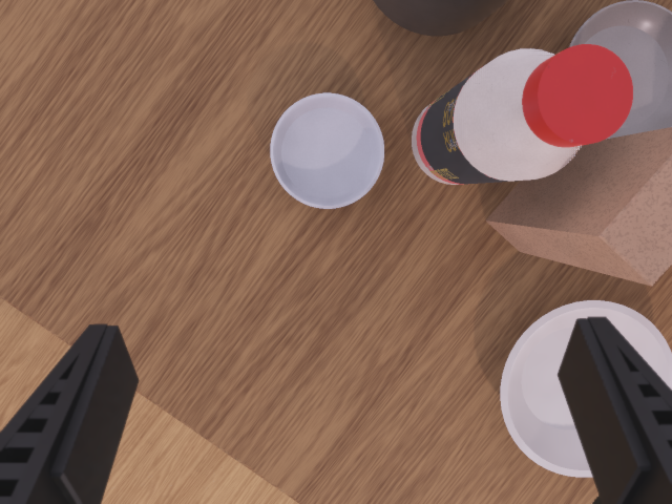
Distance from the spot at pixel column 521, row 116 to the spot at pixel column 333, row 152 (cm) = 14 cm
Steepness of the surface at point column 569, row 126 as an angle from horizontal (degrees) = 0°
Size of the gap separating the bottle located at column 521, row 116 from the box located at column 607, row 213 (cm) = 2 cm
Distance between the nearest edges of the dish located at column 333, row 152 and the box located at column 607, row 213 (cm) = 7 cm
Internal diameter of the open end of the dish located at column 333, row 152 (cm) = 6 cm
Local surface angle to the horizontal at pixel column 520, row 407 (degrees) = 49°
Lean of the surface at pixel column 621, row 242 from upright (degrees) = 90°
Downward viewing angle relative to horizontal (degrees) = 84°
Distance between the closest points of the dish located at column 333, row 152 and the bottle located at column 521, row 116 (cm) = 2 cm
